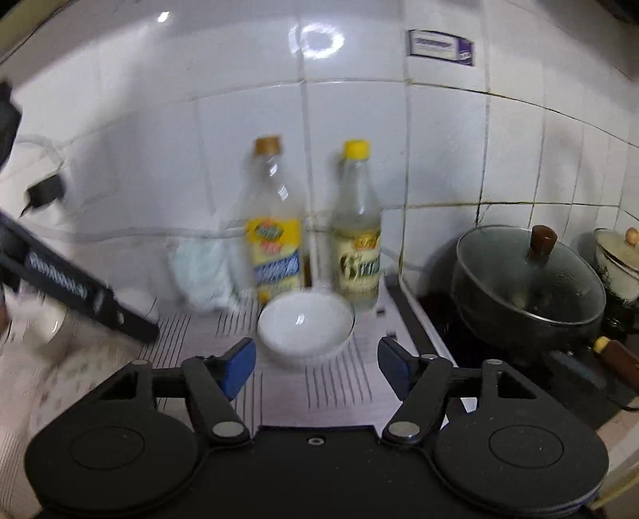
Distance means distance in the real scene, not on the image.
* **measured distance point (304, 175) to point (98, 373):** 430mm.
* **point (98, 373) camera depth:** 337mm.
* **viewer distance to point (179, 119):** 342mm.
* **point (304, 175) camera depth:** 418mm.
* **Distance (point (179, 119), point (398, 84)):** 318mm.
* **closest to lens, point (140, 288) or point (411, 68):** Point (411, 68).
* **3D dist point (140, 288) to point (552, 365):** 663mm.
* **closer to viewer point (398, 84) vs point (552, 365):** Point (552, 365).
